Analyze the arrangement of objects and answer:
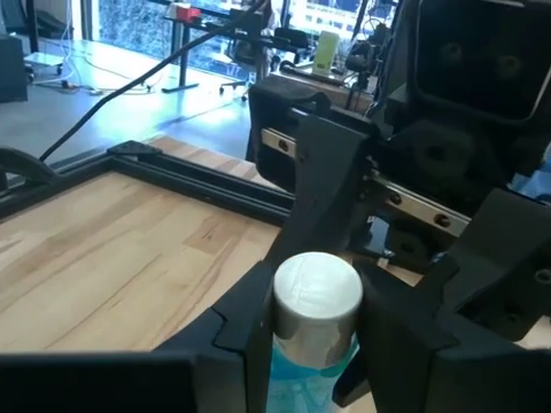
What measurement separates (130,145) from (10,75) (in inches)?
129.53

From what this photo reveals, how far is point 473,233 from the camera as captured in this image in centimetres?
11.6

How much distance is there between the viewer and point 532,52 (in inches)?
4.32

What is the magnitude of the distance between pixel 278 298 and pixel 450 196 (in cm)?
8.9

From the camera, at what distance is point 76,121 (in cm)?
306.9

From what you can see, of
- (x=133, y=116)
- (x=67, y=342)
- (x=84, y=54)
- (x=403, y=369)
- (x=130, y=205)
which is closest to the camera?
(x=403, y=369)

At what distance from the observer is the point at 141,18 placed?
15.176 ft

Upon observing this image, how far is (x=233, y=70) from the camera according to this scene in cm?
459.9

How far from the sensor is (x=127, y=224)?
1.482ft

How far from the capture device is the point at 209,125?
3.557m

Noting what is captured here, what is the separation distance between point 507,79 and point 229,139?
3.255 metres

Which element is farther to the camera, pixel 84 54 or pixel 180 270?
pixel 84 54

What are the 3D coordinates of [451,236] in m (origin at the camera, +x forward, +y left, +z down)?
(0.144, -0.069, 0.012)

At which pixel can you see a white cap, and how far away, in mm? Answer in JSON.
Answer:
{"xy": [316, 286], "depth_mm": 92}

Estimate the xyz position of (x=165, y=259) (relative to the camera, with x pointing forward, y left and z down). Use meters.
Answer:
(0.406, 0.119, 0.058)

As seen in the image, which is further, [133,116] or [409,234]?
[133,116]

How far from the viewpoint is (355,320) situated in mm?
91

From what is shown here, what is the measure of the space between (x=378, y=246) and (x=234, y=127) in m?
3.316
